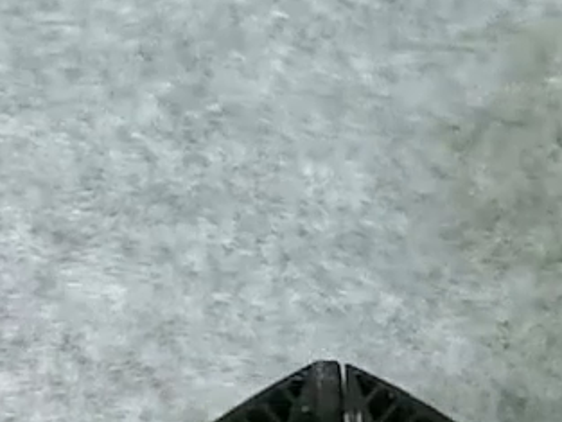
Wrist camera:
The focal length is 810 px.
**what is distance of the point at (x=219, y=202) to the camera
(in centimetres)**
Roughly 16.0 cm from the viewpoint.

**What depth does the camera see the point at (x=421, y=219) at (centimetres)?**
15.8 cm.

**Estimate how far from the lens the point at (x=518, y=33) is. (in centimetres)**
15.2 cm from the camera.

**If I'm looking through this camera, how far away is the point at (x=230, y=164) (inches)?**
Estimated at 6.3 in.

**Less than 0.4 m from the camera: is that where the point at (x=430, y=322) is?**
Yes.

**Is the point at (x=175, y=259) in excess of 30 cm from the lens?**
No.

